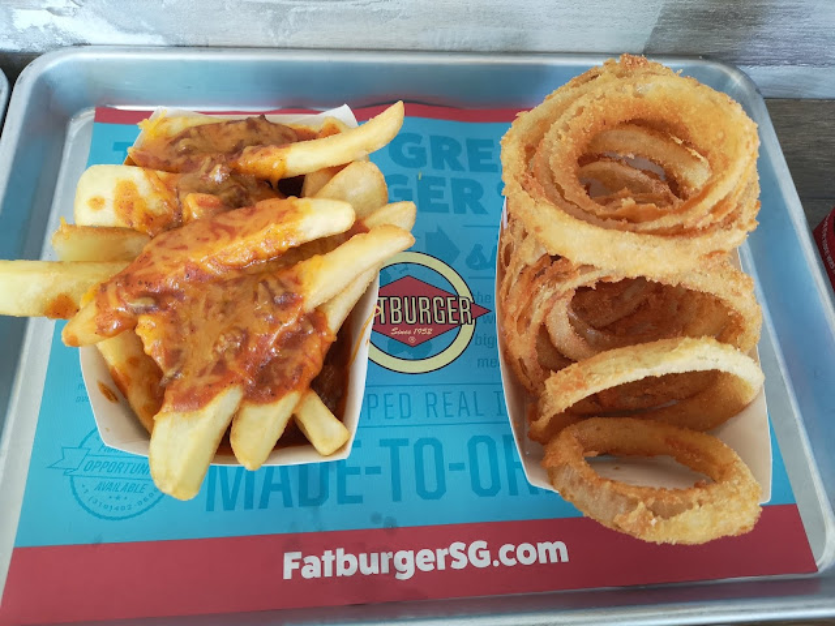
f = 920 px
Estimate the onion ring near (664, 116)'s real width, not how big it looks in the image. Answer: The onion ring near (664, 116): about 9.2 centimeters.
